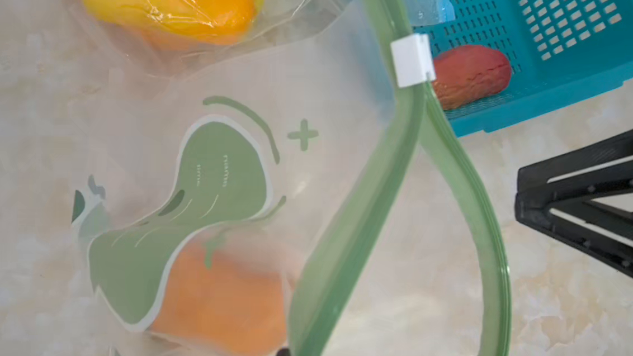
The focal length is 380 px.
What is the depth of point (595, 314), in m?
0.39
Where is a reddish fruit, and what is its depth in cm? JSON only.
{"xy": [473, 70], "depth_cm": 35.6}
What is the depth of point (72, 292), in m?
0.31
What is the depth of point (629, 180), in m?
0.17
